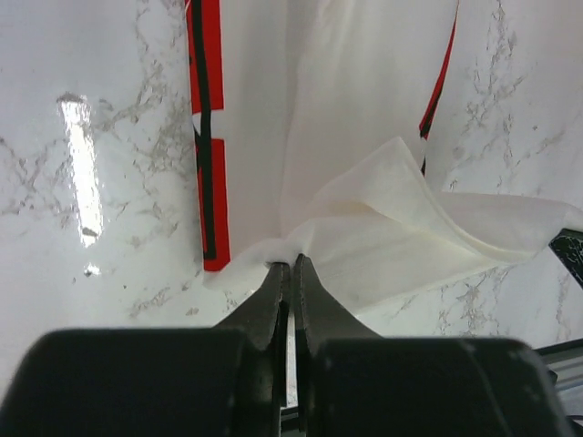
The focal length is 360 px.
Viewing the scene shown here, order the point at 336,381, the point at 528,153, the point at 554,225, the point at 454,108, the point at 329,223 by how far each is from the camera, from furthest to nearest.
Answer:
the point at 528,153
the point at 454,108
the point at 554,225
the point at 329,223
the point at 336,381

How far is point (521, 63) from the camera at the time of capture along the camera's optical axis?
0.328m

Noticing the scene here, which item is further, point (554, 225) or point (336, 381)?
point (554, 225)

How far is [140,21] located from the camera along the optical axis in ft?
0.723

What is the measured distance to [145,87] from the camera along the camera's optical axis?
234 mm

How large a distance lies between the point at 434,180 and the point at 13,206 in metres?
0.338

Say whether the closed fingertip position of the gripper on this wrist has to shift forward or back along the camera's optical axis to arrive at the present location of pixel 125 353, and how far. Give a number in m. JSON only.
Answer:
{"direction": "back", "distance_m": 0.116}

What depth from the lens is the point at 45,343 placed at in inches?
1.38

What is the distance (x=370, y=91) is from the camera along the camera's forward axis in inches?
11.32

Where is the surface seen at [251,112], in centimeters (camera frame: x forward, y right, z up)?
(26.3, -3.3, 7.9)

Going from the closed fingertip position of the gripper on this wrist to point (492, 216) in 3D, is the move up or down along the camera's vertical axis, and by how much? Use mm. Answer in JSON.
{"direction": "up", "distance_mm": 21}

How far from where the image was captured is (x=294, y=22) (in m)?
0.250

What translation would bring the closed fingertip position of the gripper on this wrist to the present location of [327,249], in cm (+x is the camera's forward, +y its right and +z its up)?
(0.9, 1.5, 0.5)

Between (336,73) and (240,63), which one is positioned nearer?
(240,63)

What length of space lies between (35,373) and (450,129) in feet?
1.156

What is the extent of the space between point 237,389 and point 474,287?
441mm

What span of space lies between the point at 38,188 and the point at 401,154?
23.0 cm

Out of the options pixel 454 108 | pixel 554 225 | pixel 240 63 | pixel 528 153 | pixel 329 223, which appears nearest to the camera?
pixel 329 223

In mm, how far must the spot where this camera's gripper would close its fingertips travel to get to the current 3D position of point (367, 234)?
40

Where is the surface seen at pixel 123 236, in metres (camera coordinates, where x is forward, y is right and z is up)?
(0.263, -0.128, -0.012)

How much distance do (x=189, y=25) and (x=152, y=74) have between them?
40 millimetres

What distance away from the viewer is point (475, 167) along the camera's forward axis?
353 millimetres

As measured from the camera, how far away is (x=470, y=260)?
0.184 meters

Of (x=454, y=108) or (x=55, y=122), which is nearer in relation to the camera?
(x=55, y=122)

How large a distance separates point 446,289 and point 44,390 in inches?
16.69

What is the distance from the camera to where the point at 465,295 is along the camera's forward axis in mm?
419

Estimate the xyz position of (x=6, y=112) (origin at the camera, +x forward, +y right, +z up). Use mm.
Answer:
(214, -176, 65)
